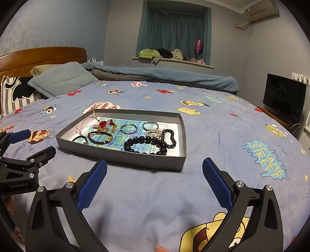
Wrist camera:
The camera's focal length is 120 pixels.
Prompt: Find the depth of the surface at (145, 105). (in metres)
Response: That's 0.505 m.

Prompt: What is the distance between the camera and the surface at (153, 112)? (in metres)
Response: Close to 0.353 m.

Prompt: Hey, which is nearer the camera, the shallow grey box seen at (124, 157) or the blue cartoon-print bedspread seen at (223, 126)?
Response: The shallow grey box is closer.

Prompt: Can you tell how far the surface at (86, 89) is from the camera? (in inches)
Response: Approximately 30.3 in.

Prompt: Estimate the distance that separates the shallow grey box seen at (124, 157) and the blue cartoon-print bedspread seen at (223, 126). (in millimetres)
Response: Close to 328 mm.

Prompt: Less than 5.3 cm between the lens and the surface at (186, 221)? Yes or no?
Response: no

